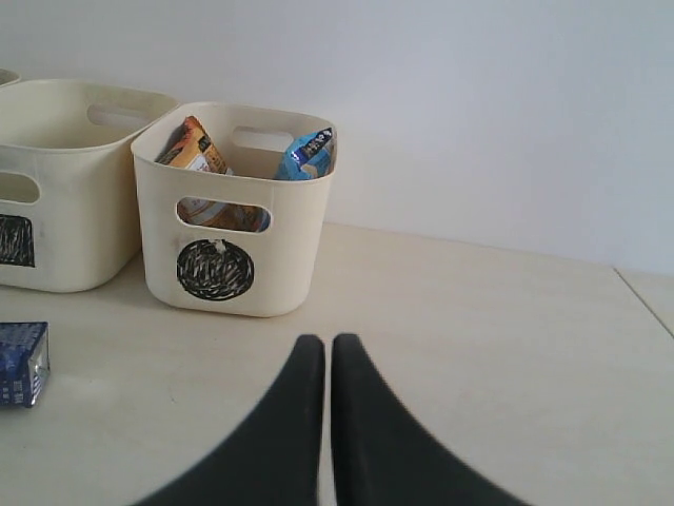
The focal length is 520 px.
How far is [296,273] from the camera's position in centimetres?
47.4

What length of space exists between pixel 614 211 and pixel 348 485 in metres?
0.693

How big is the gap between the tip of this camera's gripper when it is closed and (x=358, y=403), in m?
0.035

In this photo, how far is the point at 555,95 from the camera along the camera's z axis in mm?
607

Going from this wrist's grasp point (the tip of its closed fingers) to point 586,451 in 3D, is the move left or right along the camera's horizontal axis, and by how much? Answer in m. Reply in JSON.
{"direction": "right", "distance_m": 0.188}

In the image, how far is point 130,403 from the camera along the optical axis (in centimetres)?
37.6

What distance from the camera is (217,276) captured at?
0.459 meters

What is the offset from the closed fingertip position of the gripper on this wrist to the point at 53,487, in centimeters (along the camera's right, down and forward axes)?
(-16.6, 12.0, 18.9)

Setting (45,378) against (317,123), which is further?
(317,123)

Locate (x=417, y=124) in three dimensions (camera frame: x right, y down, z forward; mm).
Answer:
(101, -130, 637)

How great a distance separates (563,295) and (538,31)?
300 millimetres

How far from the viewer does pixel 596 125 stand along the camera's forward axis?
619 millimetres

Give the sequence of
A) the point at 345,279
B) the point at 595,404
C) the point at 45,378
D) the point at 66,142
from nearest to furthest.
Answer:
1. the point at 45,378
2. the point at 595,404
3. the point at 345,279
4. the point at 66,142

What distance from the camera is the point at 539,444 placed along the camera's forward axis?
15.43 inches

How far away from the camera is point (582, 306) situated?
590 millimetres

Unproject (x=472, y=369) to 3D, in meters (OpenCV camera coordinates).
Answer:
(0.121, 0.122, 0.461)

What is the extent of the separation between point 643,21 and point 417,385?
46.2 cm

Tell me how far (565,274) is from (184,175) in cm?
48.6

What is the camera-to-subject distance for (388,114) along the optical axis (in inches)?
24.96

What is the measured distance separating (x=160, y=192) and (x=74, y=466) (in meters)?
0.204

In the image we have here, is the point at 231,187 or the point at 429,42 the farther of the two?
the point at 429,42

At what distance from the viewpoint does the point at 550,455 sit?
1.255 ft

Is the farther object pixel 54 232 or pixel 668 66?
pixel 668 66

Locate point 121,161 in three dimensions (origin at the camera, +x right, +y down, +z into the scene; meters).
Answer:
(-0.188, -0.061, 0.461)

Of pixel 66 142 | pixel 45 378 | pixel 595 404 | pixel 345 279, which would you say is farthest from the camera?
pixel 66 142

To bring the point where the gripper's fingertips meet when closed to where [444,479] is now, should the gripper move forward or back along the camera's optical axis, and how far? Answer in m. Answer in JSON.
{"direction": "back", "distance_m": 0.055}

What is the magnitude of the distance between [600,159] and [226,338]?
490mm
